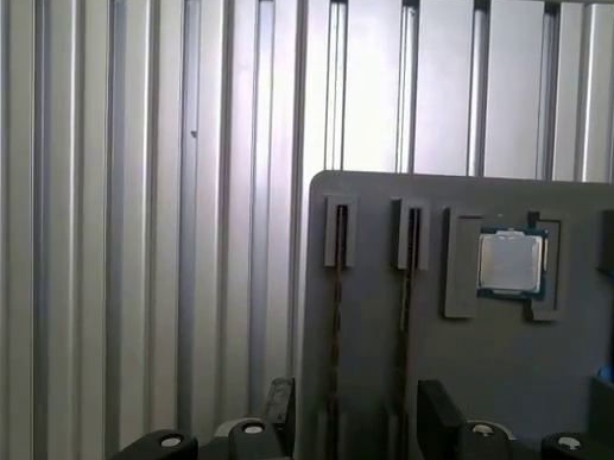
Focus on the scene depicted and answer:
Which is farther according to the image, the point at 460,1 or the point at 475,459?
the point at 460,1

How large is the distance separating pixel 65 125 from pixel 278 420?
0.215 m

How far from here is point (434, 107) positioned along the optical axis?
25.6cm

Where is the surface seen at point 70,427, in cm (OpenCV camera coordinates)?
(-13.2, 11.0, 26.0)

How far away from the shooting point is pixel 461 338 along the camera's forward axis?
25.0cm

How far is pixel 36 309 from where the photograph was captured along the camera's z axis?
26.0cm

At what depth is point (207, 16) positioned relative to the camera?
0.258m

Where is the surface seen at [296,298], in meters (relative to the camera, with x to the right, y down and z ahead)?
(-0.006, 0.038, 0.258)

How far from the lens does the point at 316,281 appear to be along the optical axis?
0.823ft

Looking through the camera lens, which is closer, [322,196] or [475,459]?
[475,459]

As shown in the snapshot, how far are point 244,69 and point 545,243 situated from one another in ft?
0.605

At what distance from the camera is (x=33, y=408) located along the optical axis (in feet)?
0.855

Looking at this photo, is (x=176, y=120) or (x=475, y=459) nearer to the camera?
(x=475, y=459)

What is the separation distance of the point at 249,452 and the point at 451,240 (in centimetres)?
17.6

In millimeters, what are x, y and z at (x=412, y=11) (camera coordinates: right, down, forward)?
(58, -120, 259)

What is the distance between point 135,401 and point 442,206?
7.84 inches

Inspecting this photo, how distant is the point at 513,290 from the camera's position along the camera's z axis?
0.795ft

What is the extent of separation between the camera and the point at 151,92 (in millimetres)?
258

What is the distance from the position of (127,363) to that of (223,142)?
0.434ft

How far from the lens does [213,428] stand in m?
0.258

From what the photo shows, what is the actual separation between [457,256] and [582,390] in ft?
0.345
